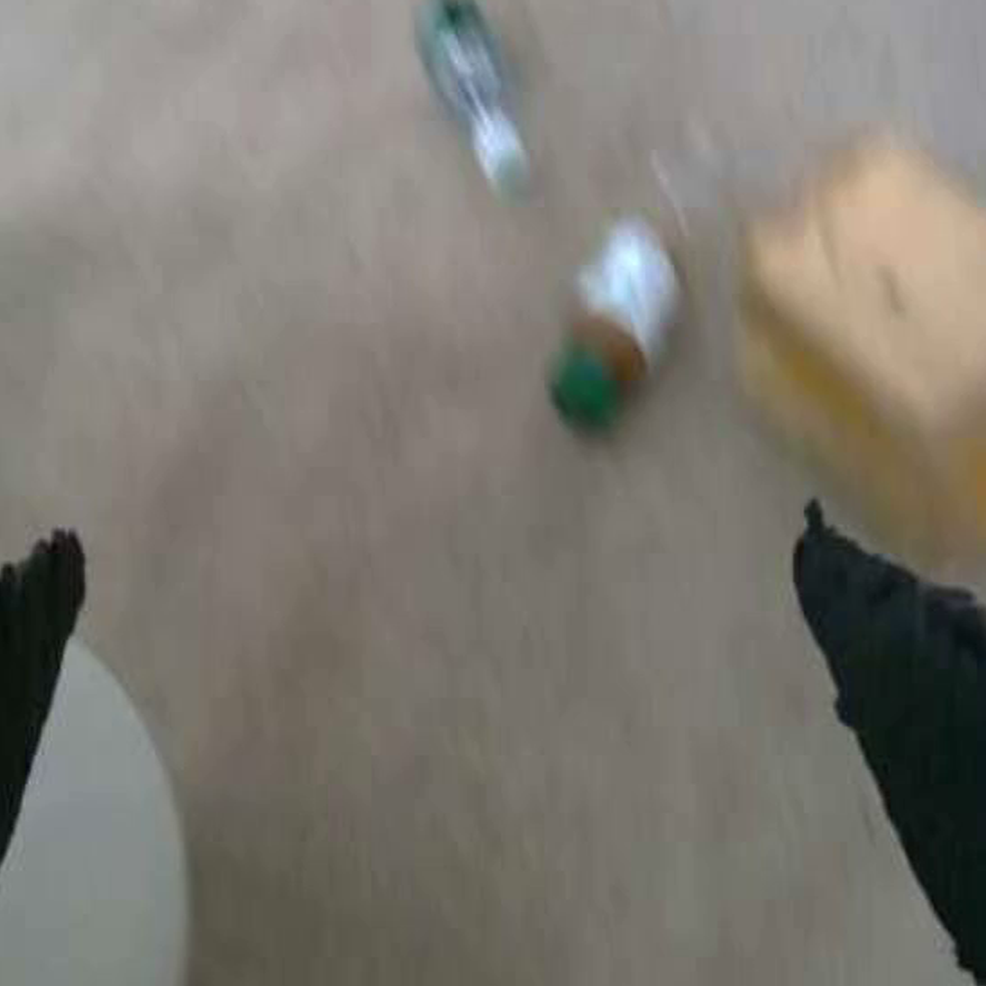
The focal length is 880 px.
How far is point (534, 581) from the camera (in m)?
0.526
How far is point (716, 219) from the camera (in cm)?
59.1
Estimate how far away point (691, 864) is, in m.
0.426
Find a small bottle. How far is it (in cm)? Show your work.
Position in the image: (458, 47)
Edge pixels: (444, 101), (506, 72)
Span in pixels = √((506 − 444)² + (101 − 72)²) = 68 px
Physical span ≈ 5.1 cm
Depth = focal length × physical span / span in pixels = 880 × 5.1 / 68 = 66.0 cm
